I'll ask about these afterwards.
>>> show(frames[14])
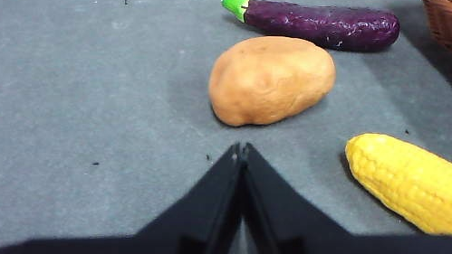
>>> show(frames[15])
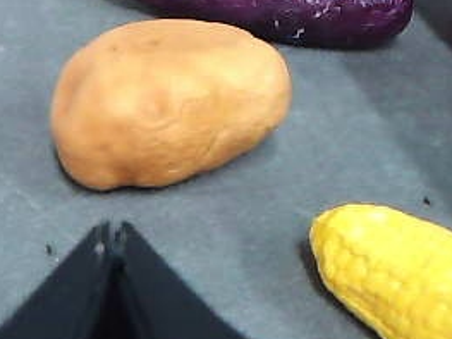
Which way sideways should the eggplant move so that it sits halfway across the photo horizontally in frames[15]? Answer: Left.
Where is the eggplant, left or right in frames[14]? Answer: Right.
